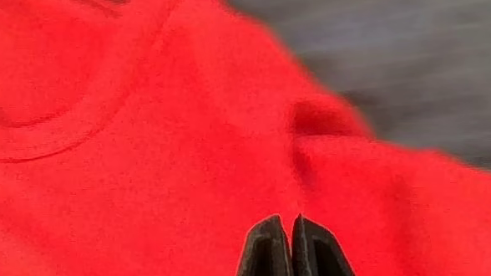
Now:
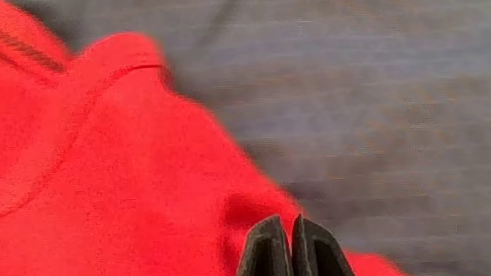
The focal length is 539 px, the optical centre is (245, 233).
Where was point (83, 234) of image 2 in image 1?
[158, 152]
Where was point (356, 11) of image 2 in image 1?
out of view
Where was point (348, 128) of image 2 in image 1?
[400, 34]
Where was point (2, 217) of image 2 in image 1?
[80, 143]
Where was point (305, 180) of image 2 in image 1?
[361, 87]
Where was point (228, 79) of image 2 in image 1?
out of view
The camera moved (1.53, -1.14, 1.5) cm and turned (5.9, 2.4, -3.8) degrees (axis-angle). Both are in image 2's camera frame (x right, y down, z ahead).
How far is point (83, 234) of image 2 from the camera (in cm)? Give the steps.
Same point in image 1: (158, 152)
Lens distortion: small
With the camera's turn undone = (158, 152) rotated by (-5.9, -2.4, 3.8) degrees = (139, 201)
Parallax in x = 139 - 83 = 56 px
Pixels from centre = 139 - 245 = -106 px
Depth = (focal length × move right - pixels from centre × move ahead) / parallax = (539 × 1.53 - (-106) × 1.5) / 56 = (824.67 - (-159)) / 56 = 983.67 / 56 = 17.6 cm
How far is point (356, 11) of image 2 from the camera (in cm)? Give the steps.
Same point in image 1: out of view, so can't triangulate
Depth by eye ≈ 19.1 cm
